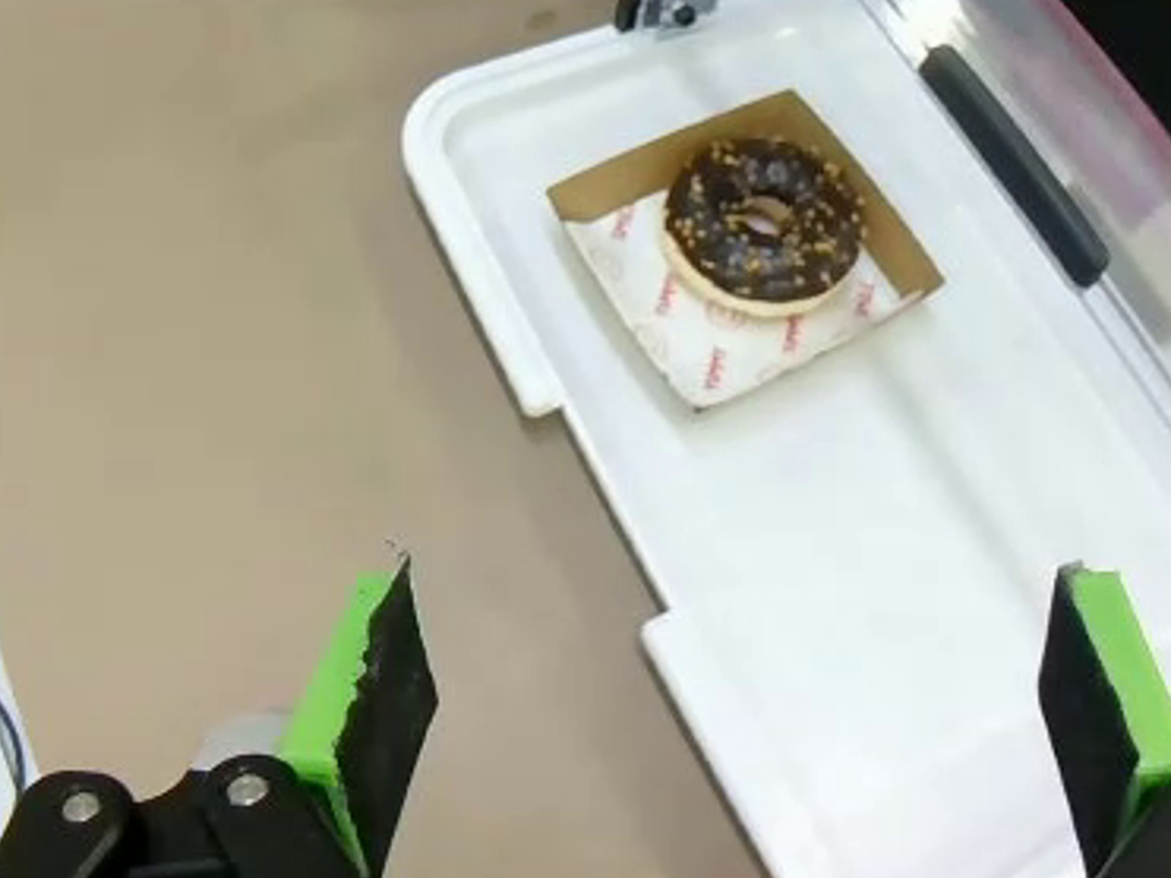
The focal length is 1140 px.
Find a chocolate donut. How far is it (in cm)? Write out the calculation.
Location: (762, 222)
Edge pixels: (664, 227), (860, 227)
Size in the image = 860 - 664 = 196 px
True size ~ 9.1 cm
Depth = focal length * true size / size in the image = 1140 * 9.1 / 196 = 52.9 cm
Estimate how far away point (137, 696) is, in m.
0.403
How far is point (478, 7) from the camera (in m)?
0.603
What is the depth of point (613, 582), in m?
0.463
